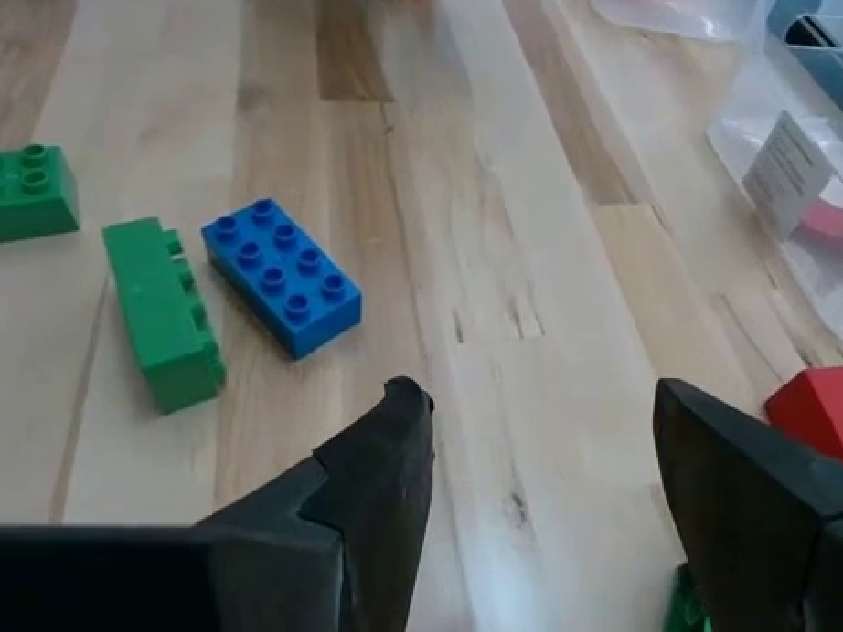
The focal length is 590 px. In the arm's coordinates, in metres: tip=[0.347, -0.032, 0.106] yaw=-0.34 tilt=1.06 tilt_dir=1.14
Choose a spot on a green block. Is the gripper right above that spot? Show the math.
Green block: at (172, 338)
Where the gripper would land: (462, 580)
Offset right in the image ≈ -0.102 m
Offset up in the image ≈ 0.060 m
Image right, in the arm's axes = (cos(yaw), sin(yaw)) = (cos(-0.34), sin(-0.34)) = (0.943, -0.333)
Image up, in the arm's axes = (-sin(yaw), cos(yaw)) = (0.333, 0.943)
Move = offset right × image right + offset up × image up = -0.102 × (0.943, -0.333) + 0.060 × (0.333, 0.943) = (-0.076, 0.091) m
Target = tip + move = (0.347, -0.032) + (-0.076, 0.091) = (0.271, 0.059) m
Length of the move = √((-0.076)² + 0.091²) = 0.119 m
Lined up (within 0.02 m)? 0.119 ≥ 0.02, so no
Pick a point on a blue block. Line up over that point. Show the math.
Blue block: at (302, 296)
Where the gripper would land: (462, 580)
Offset right in the image ≈ -0.066 m
Offset up in the image ≈ 0.089 m
Image right, in the arm's axes = (cos(yaw), sin(yaw)) = (cos(-0.34), sin(-0.34)) = (0.943, -0.333)
Image up, in the arm's axes = (-sin(yaw), cos(yaw)) = (0.333, 0.943)
Move = offset right × image right + offset up × image up = -0.066 × (0.943, -0.333) + 0.089 × (0.333, 0.943) = (-0.033, 0.106) m
Target = tip + move = (0.347, -0.032) + (-0.033, 0.106) = (0.314, 0.074) m
Length of the move = √((-0.033)² + 0.106²) = 0.111 m
Already lined up (within 0.02 m)? 0.111 ≥ 0.02, so no
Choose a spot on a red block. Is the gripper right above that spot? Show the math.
Red block: at (827, 410)
Where the gripper would land: (462, 580)
Offset right in the image ≈ 0.134 m
Offset up in the image ≈ 0.059 m
Image right, in the arm's axes = (cos(yaw), sin(yaw)) = (cos(-0.34), sin(-0.34)) = (0.943, -0.333)
Image up, in the arm's axes = (-sin(yaw), cos(yaw)) = (0.333, 0.943)
Move = offset right × image right + offset up × image up = 0.134 × (0.943, -0.333) + 0.059 × (0.333, 0.943) = (0.146, 0.011) m
Target = tip + move = (0.347, -0.032) + (0.146, 0.011) = (0.493, -0.021) m
Length of the move = √(0.146² + 0.011²) = 0.146 m
Lined up (within 0.02 m)? 0.146 ≥ 0.02, so no
